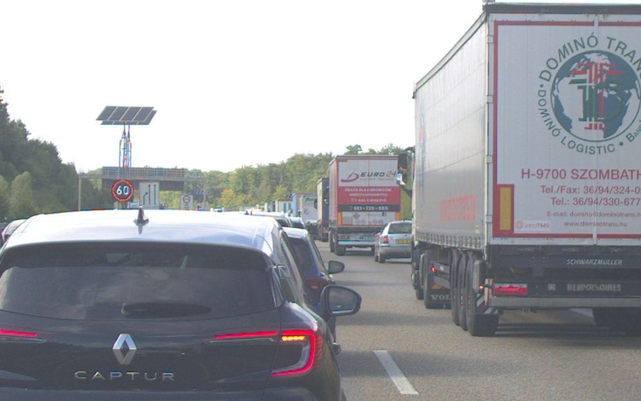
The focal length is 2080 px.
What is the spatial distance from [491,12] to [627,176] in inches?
96.1

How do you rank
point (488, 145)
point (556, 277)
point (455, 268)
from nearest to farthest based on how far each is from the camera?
point (556, 277) → point (488, 145) → point (455, 268)

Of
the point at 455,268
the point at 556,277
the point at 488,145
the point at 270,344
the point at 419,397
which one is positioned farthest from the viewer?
the point at 455,268

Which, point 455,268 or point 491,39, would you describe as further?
point 455,268

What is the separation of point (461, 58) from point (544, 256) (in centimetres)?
787

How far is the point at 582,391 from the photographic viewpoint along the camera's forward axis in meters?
18.6

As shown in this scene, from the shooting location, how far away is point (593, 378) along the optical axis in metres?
20.1

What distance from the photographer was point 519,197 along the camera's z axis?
2389 cm

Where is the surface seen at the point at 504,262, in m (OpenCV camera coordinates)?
(2.11, 0.71, 23.93)

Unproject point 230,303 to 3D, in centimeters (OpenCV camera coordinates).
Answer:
(-36, 40, 824)

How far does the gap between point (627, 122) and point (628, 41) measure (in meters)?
0.92

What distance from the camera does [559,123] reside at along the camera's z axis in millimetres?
23948

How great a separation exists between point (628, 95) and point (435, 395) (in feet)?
23.3

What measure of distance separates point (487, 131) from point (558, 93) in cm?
267

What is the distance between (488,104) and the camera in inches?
1043

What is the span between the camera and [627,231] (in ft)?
78.6

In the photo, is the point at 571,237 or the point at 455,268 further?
the point at 455,268

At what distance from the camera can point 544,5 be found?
23.9 meters

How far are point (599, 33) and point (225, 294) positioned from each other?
16.3 meters

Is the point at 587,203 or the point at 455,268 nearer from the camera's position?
the point at 587,203

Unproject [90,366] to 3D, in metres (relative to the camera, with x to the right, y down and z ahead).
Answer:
(-0.88, 0.63, 7.99)

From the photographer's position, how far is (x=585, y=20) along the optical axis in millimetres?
23946

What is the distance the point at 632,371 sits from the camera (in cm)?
2082
